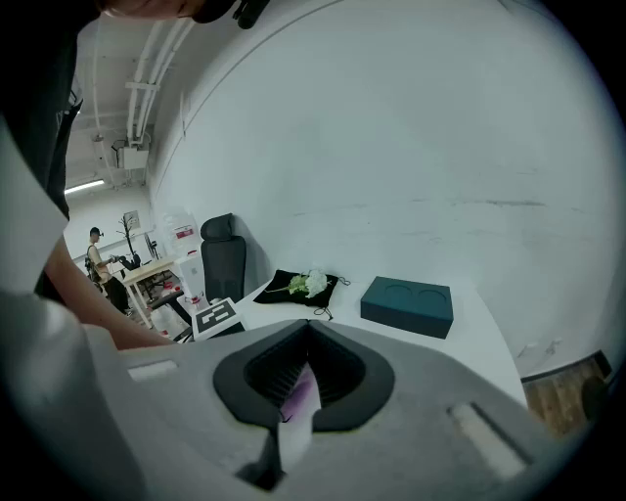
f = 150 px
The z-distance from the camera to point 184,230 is 1.211 m.
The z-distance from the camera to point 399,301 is 0.351 m.
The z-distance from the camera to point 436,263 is 0.424 m.
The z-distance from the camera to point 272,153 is 0.605 m.
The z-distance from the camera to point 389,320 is 0.351 m.
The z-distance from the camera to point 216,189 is 0.913 m.
